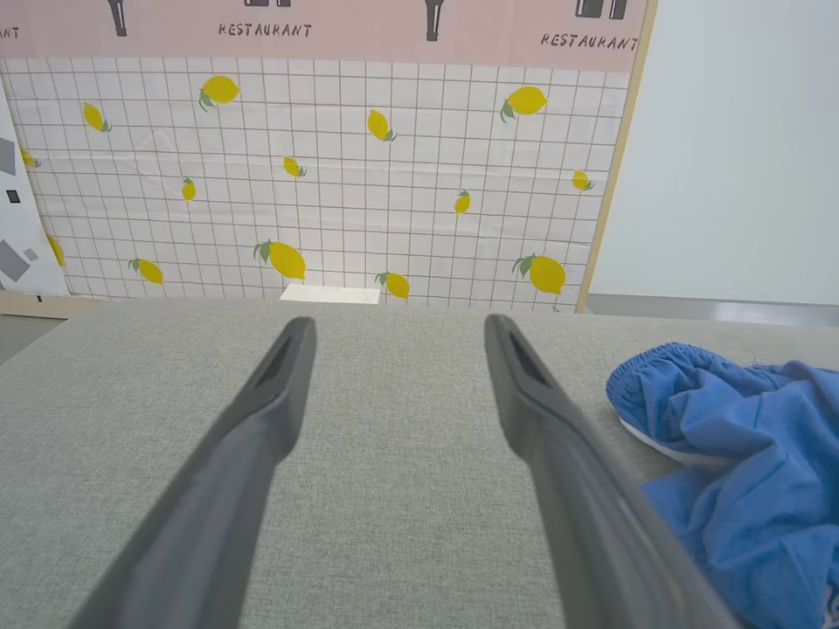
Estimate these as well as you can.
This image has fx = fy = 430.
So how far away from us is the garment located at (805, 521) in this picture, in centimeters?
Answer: around 17.0 centimeters
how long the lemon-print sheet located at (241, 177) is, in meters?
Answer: around 1.225 meters
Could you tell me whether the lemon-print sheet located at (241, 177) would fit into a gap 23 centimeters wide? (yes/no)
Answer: no
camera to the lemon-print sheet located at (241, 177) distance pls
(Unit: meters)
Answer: around 0.888 meters
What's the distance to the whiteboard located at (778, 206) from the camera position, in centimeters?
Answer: around 98.0 centimeters
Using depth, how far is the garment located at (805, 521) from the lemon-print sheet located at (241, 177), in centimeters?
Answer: around 92.6 centimeters
